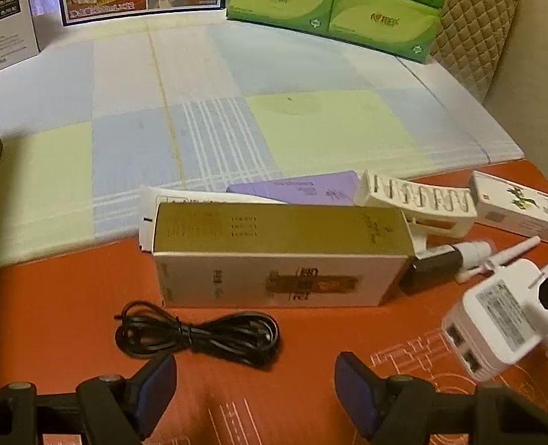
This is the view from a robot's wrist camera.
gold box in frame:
Yep.
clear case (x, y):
Not visible.
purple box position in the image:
[297, 187]
